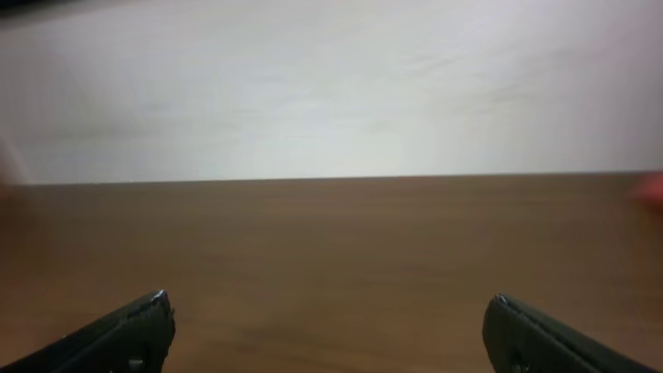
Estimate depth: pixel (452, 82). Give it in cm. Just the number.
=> 54.2
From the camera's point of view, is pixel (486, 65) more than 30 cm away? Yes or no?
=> yes
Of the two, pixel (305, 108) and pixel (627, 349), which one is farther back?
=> pixel (305, 108)
